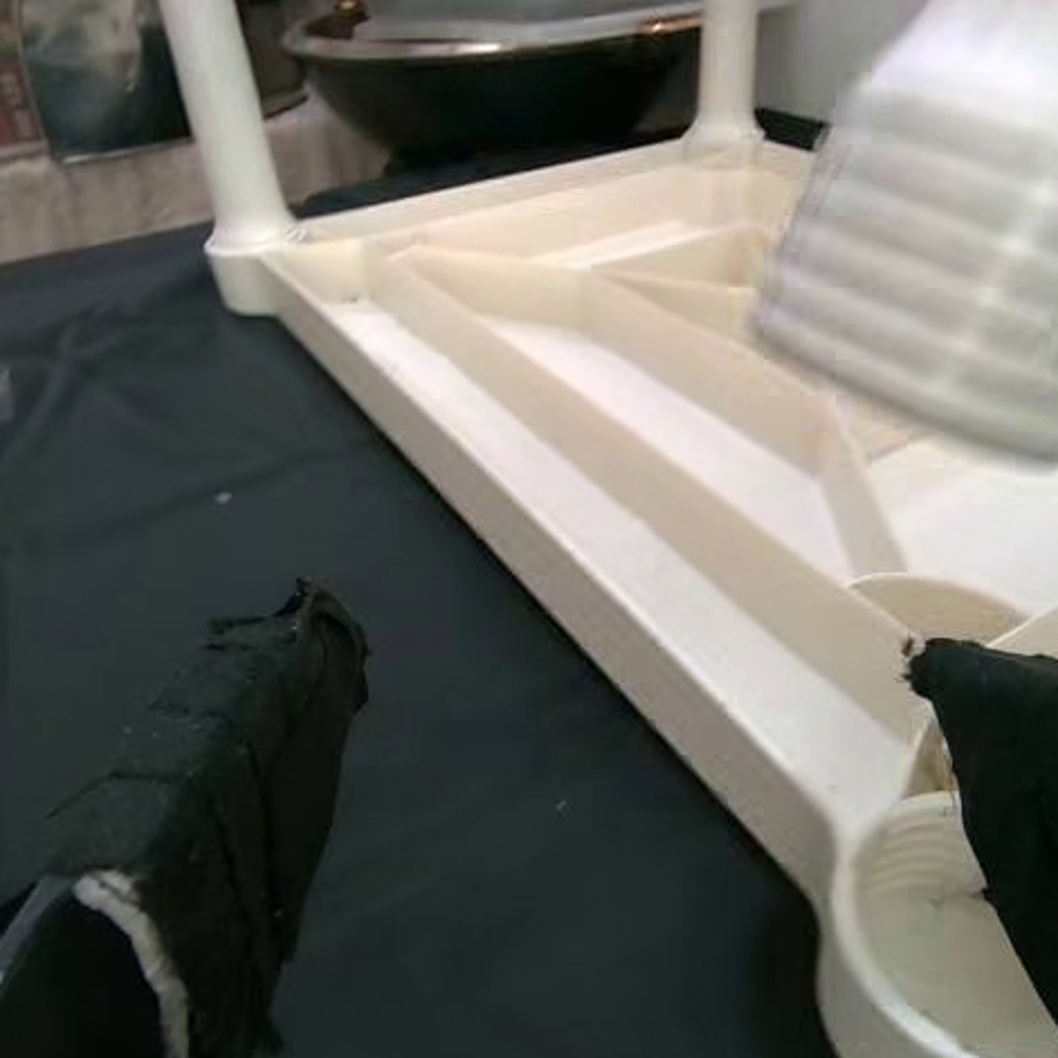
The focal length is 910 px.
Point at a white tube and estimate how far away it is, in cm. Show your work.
Pixel: (252, 219)
Endpoints: (192, 128), (260, 114)
Size in the image = √((260 - 192)² + (128 - 114)²) = 69 px
True size ≈ 3.5 cm
Distance = focal length · true size / size in the image = 910 · 3.5 / 69 = 46.2 cm
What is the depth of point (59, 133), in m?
0.815
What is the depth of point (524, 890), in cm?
19.8
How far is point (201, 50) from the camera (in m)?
0.429
